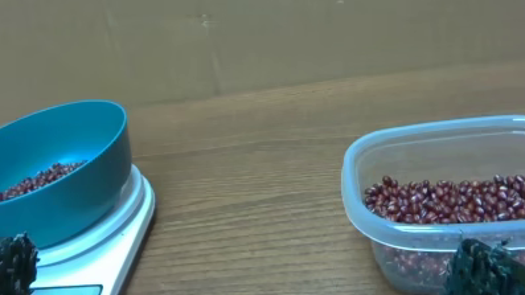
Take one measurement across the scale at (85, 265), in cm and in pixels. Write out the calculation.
Physical size ≈ 6.4 cm
Edge pixels: (55, 245), (127, 276)
Size in the image = √((127 - 55)² + (276 - 245)²) = 78 px
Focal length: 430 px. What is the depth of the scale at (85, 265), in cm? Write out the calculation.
Depth = focal length × physical size / size in the image = 430 × 6.4 / 78 = 35.3 cm
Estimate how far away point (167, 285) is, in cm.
33.8
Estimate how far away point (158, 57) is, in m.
0.649
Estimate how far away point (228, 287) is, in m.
0.325
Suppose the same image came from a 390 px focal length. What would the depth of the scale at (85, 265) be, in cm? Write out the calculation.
Depth = focal length × physical size / size in the image = 390 × 6.4 / 78 = 32.0 cm
